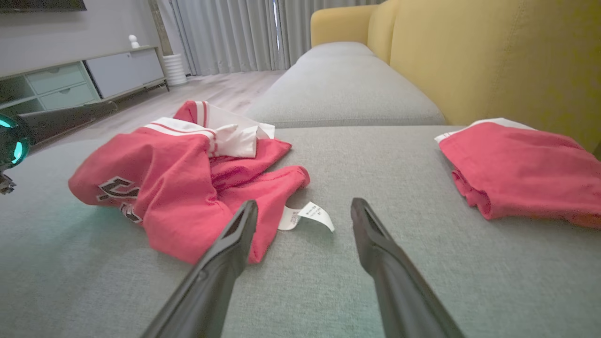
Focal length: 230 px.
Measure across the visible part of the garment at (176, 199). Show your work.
Actual size ≈ 14.2 cm
Opposite edges: (150, 244), (223, 125)
Size in pixels = √((223 − 150)² + (244 − 125)²) = 140 px
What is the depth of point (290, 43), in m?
3.23
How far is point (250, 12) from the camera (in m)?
3.09
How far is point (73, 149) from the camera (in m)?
0.44
